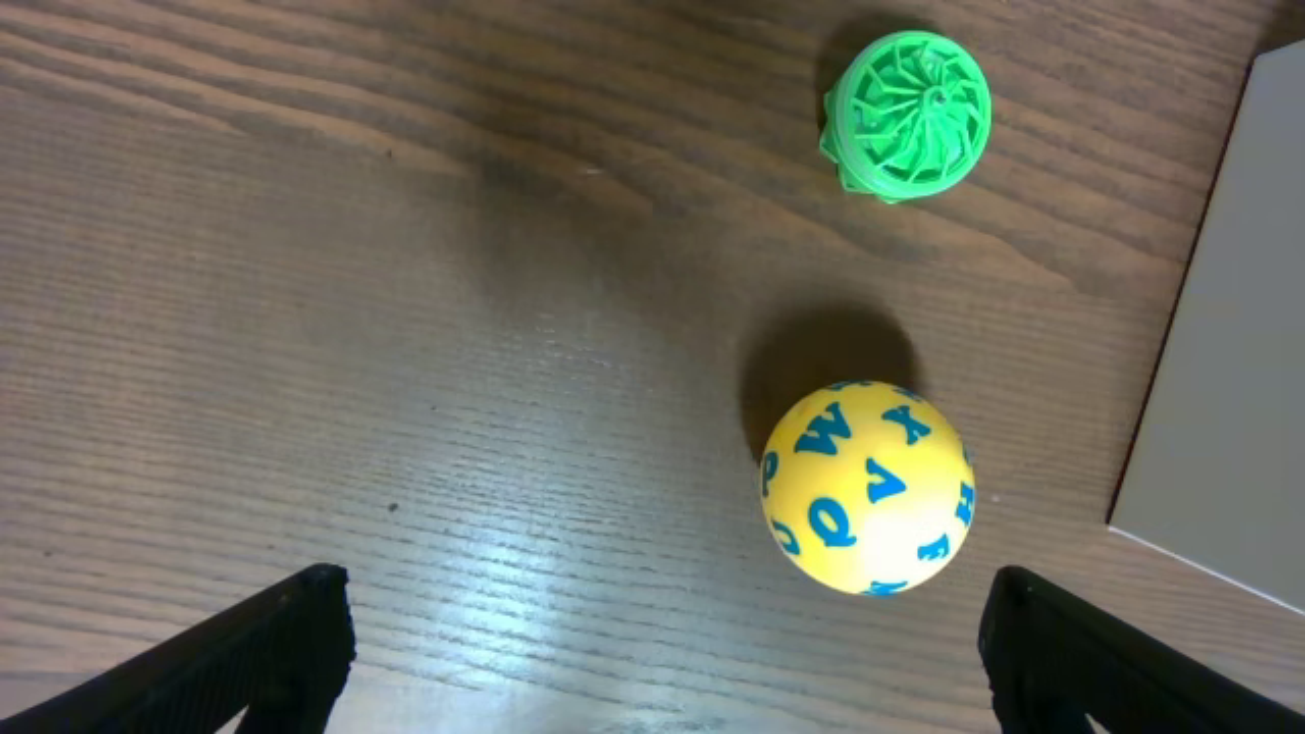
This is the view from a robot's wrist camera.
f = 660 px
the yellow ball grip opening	2.4 inches
